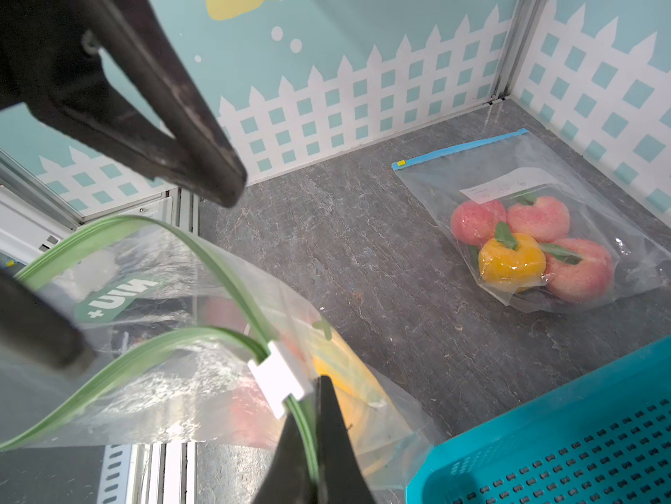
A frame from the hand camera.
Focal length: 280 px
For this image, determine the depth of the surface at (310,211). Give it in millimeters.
Depth: 536 mm.

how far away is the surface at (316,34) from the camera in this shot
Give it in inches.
Looks like 18.9 in.

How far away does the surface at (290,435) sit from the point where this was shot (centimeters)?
It's 7.4 cm away.

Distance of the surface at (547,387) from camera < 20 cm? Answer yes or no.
No.

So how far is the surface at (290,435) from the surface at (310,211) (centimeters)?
I get 47.8 cm.

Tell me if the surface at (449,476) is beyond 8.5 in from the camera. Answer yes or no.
Yes.

